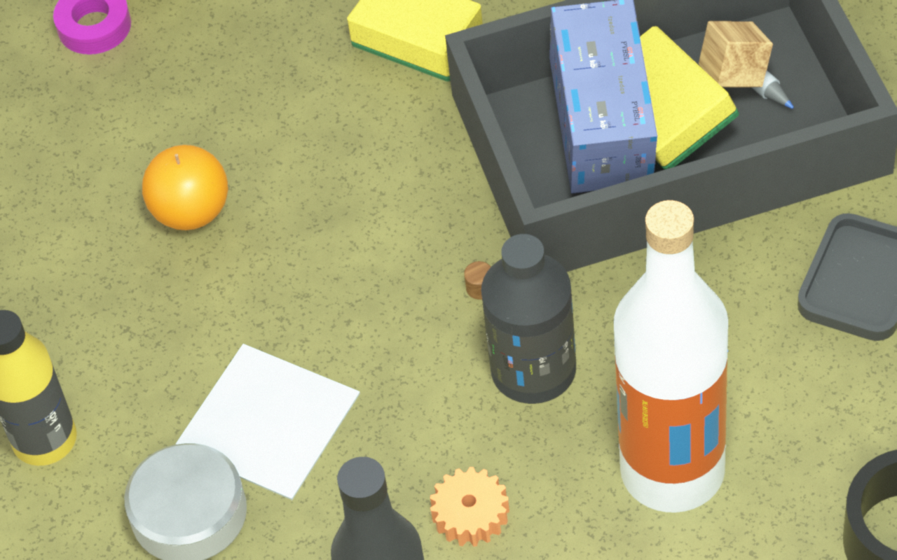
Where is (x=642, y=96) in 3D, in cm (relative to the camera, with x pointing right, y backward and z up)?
(14.7, -189.7, 13.8)

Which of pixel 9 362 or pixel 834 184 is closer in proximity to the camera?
pixel 9 362

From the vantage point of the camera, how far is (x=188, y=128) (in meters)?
2.048

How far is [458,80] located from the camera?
1984 millimetres

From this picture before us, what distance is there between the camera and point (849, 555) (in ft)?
5.776

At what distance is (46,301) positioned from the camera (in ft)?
6.423

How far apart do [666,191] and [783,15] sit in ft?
0.834

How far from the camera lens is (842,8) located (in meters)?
2.067

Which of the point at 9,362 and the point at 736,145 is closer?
the point at 9,362

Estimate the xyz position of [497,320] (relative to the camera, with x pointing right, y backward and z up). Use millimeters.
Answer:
(35, -1793, -29)

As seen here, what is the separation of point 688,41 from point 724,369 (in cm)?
44.2

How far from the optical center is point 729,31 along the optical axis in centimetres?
197.1

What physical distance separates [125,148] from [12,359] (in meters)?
0.317

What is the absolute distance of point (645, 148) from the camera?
189.8 cm

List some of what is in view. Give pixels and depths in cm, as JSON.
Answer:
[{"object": "box", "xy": [602, 94], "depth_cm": 189.9}, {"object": "bottle", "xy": [529, 323], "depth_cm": 178.3}]

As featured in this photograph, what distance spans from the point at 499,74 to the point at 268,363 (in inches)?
12.35

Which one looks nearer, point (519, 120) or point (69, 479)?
point (69, 479)

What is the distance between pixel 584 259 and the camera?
6.327 ft
